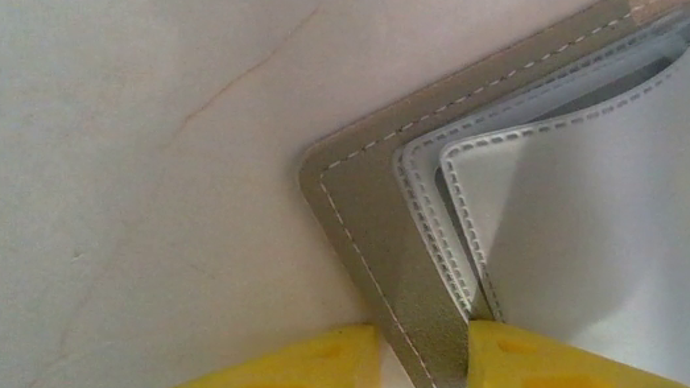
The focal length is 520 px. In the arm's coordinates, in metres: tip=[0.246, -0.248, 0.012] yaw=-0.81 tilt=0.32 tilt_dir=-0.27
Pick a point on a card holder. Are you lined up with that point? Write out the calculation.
Card holder: pixel (371, 232)
Where the gripper would land: (419, 344)
Offset right in the image ~ -0.008 m
Offset up in the image ~ 0.026 m
Image right, in the arm's axes = (cos(yaw), sin(yaw)) = (cos(-0.81), sin(-0.81)) = (0.689, -0.724)
Image up, in the arm's axes = (-sin(yaw), cos(yaw)) = (0.724, 0.689)
Move = offset right * image right + offset up * image up = -0.008 * (0.689, -0.724) + 0.026 * (0.724, 0.689) = (0.013, 0.024) m
New position = tip + move = (0.246, -0.248) + (0.013, 0.024) = (0.259, -0.224) m
Length of the move = sqrt(0.013**2 + 0.024**2) = 0.027 m
Lined up (within 0.02 m)? 0.027 >= 0.02, so no
